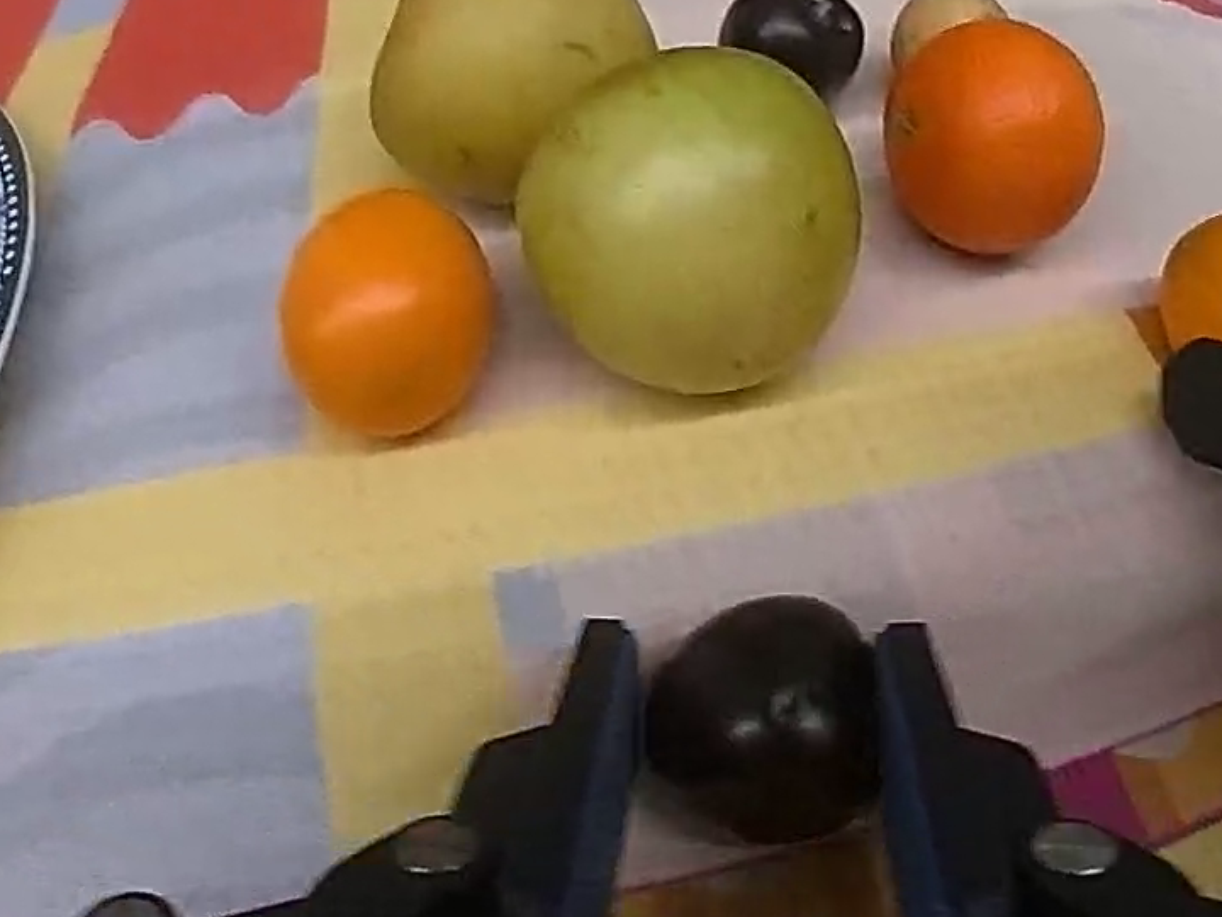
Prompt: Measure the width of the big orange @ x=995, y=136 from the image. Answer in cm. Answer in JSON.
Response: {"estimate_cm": 4}

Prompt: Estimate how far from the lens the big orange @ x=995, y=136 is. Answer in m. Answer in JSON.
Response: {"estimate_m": 0.16}

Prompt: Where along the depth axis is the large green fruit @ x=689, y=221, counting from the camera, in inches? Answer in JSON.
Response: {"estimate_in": 5}

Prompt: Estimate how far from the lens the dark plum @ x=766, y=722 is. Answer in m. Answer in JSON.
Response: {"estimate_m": 0.11}

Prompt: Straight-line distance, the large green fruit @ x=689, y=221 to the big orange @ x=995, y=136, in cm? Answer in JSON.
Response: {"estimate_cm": 6}

